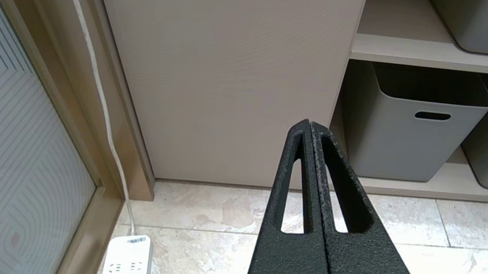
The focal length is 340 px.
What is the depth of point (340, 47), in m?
0.57
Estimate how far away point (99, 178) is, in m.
0.72
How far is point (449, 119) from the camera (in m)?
0.72
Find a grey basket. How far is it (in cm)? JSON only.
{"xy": [415, 108], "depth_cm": 70.2}
